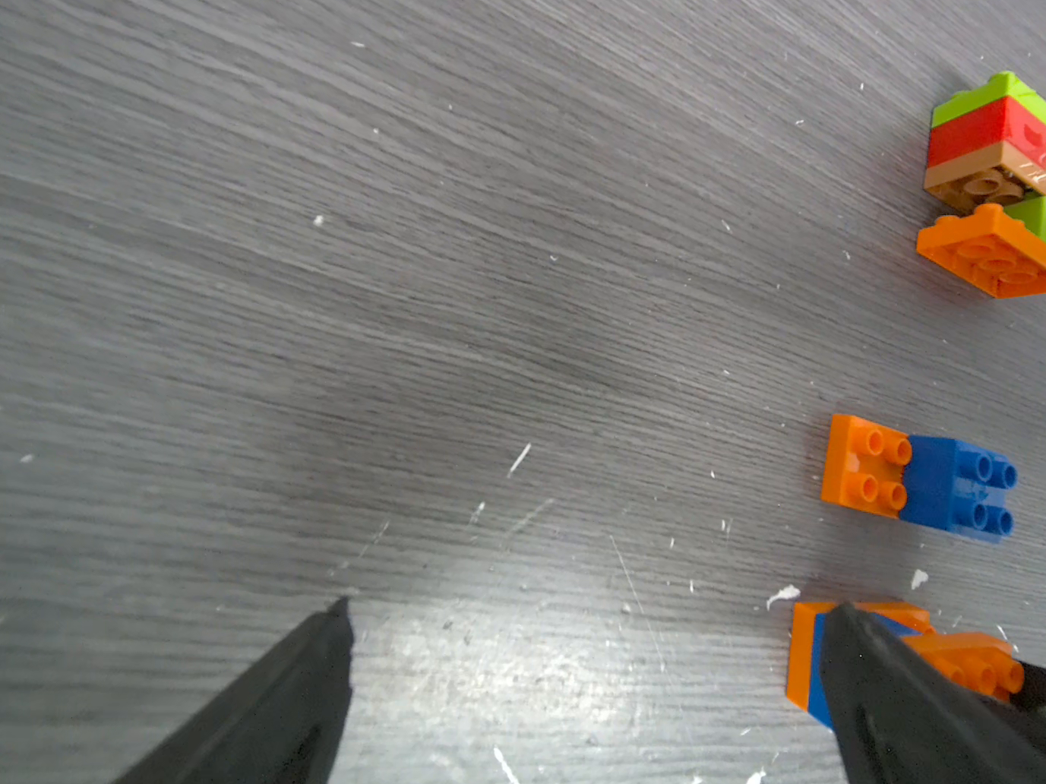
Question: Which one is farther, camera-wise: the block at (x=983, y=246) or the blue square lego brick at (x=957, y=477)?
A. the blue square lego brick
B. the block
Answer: B

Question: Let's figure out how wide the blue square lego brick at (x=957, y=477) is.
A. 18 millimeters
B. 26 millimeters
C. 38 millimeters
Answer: C

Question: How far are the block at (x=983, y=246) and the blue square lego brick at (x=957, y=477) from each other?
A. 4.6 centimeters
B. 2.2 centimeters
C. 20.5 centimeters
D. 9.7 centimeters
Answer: D

